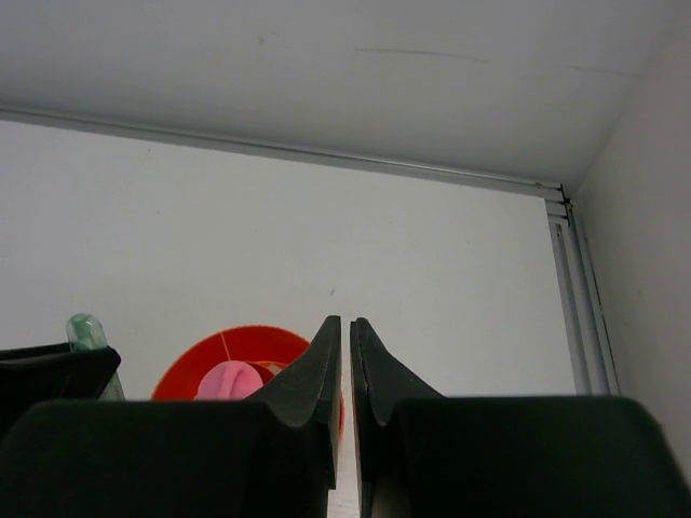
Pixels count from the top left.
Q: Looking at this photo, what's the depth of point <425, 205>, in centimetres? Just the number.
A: 59.0
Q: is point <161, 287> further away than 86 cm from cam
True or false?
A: false
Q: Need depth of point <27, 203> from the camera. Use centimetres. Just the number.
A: 55.8
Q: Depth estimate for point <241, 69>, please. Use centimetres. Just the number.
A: 60.7
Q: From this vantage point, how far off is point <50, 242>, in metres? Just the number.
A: 0.521
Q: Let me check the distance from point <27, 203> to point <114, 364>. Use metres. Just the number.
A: 0.441
